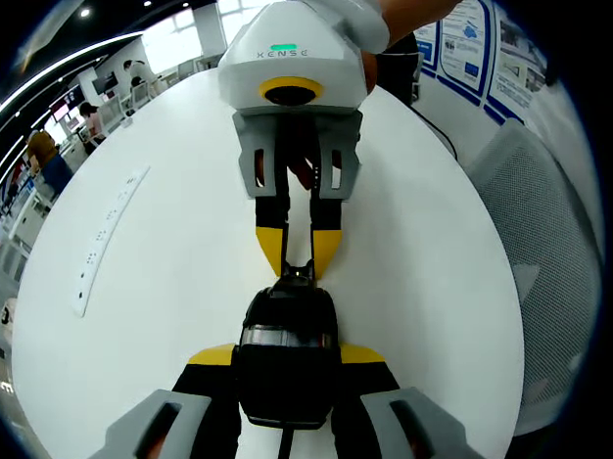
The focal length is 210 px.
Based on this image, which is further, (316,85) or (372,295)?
(372,295)

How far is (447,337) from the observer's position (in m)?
0.14

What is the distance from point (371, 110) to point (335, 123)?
1.176ft

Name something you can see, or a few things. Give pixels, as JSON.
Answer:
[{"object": "grey mesh chair", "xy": [542, 240]}]

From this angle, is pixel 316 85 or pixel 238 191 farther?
pixel 238 191

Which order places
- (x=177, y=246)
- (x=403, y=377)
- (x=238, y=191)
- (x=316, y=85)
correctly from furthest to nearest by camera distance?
(x=238, y=191)
(x=177, y=246)
(x=403, y=377)
(x=316, y=85)

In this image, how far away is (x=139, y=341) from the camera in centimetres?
13.1

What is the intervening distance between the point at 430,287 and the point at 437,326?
0.125 ft

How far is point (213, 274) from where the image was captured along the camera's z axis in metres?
0.18

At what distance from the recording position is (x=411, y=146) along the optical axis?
1.000 feet

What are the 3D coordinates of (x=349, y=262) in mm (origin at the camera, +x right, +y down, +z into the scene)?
(39, 30, 183)

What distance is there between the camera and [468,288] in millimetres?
160

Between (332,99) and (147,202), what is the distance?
11.64 inches

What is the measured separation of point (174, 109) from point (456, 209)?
0.82 meters

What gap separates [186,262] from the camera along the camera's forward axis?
7.23 inches

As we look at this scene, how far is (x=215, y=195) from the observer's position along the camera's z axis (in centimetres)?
23.8

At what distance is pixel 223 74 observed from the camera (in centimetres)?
6.5

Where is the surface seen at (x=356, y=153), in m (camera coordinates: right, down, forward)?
(0.075, -0.112, 0.283)
